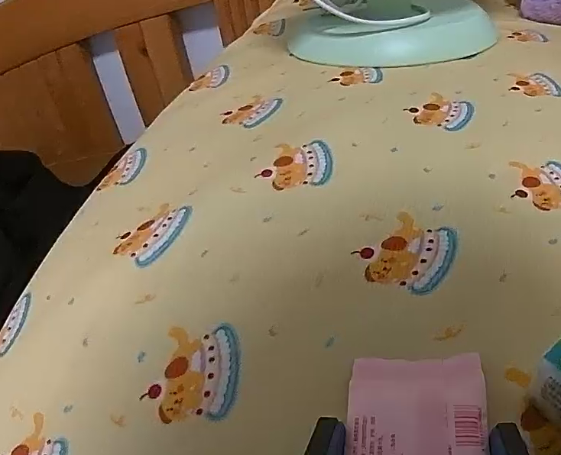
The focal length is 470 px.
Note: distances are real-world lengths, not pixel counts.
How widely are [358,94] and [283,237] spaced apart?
132mm

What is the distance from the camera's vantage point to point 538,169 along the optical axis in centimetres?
19.4

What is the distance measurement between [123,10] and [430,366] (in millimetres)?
610

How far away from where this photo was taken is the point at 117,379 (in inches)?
6.20

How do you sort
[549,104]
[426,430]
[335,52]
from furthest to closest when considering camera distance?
[335,52]
[549,104]
[426,430]

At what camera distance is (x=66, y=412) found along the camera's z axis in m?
0.152

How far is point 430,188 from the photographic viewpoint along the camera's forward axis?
19.7cm

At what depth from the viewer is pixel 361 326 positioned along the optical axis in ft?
0.491

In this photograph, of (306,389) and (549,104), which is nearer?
(306,389)

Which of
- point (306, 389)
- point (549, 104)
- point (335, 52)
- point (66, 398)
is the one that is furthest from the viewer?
point (335, 52)

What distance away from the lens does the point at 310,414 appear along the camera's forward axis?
0.426ft

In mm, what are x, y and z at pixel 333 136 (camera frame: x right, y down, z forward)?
(26, -48, 246)

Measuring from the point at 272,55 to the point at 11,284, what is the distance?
1.461 ft

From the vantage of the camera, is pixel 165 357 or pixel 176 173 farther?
pixel 176 173

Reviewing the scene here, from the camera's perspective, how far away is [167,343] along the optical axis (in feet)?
0.540

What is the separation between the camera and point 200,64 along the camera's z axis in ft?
2.020

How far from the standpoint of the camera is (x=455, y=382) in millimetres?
119

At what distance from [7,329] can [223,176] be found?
0.131m

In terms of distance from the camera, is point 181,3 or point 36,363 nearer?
point 36,363

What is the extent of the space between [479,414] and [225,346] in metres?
0.087

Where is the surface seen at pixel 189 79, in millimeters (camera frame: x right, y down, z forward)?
(-135, -206, 627)

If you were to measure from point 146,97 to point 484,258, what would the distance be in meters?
0.596

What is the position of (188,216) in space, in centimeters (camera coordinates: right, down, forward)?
(-4.3, -0.6, 21.9)
